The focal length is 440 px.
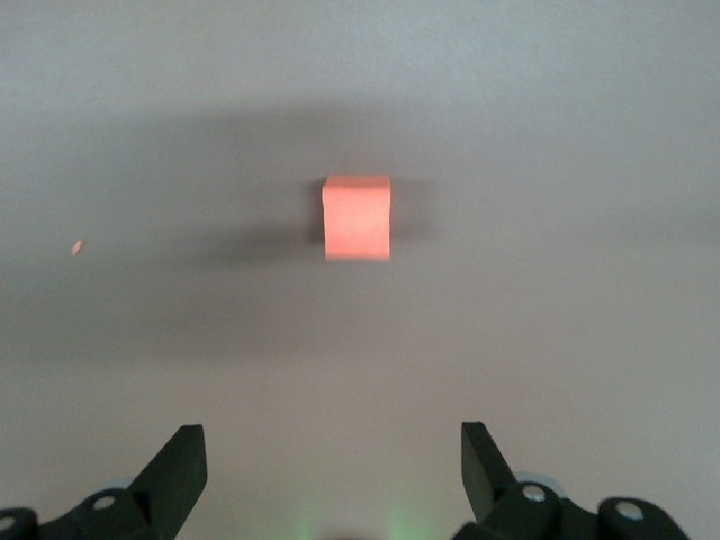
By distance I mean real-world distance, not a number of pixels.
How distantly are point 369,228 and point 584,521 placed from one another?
30.9cm

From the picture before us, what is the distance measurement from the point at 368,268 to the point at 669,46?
331 millimetres

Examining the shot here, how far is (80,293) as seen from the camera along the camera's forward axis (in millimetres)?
479

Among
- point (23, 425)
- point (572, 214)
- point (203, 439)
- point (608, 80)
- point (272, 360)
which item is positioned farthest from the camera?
point (23, 425)

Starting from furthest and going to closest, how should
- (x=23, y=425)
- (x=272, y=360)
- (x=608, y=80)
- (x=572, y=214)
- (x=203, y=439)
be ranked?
(x=23, y=425) → (x=272, y=360) → (x=572, y=214) → (x=608, y=80) → (x=203, y=439)

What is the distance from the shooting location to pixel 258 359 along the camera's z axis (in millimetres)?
509

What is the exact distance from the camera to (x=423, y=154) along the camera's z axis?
411 millimetres

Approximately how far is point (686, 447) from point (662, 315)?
206mm

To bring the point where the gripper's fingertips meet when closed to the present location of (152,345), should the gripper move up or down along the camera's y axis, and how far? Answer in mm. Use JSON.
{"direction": "down", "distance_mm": 27}

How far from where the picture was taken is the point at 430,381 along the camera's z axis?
51.6cm

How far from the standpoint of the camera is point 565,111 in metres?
0.392

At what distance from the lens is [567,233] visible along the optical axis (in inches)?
17.24

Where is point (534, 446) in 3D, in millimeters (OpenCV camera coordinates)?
(220, 223, 552)

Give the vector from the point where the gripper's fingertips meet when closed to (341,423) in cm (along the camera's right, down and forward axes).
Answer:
(-1.6, 13.1, 38.1)

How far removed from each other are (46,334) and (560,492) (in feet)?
2.233

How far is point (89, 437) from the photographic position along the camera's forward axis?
56.6 centimetres

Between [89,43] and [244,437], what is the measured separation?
18.09 inches

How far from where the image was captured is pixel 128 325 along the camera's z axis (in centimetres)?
49.5

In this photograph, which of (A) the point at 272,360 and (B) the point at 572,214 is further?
(A) the point at 272,360

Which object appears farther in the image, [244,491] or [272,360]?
[244,491]

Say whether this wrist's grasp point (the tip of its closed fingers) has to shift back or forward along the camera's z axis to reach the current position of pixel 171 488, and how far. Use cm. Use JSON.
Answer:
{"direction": "back", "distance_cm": 4.1}

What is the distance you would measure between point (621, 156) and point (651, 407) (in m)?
0.316

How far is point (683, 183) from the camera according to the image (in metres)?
0.415

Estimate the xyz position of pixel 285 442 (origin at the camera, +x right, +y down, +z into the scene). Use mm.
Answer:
(-100, 221, 560)

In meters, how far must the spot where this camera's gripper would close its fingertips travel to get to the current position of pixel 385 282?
0.307

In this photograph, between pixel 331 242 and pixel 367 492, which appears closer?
pixel 331 242

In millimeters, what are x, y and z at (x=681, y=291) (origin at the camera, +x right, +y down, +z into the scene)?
(340, 22, 460)
